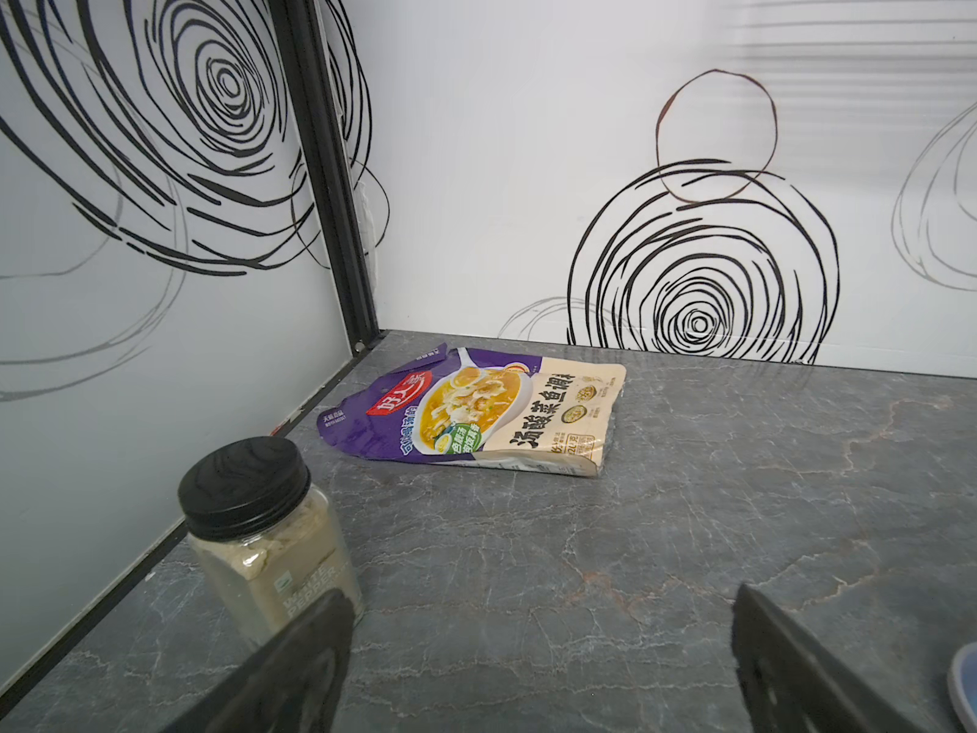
How far should you strafe to line up with the dark-lidded jar?
[a] right 10.9 centimetres
[b] left 10.9 centimetres
Answer:
b
Which side of the fingers is the soup pouch on, and how far over?
[a] left 6.1 centimetres
[b] right 6.1 centimetres
Answer:
a
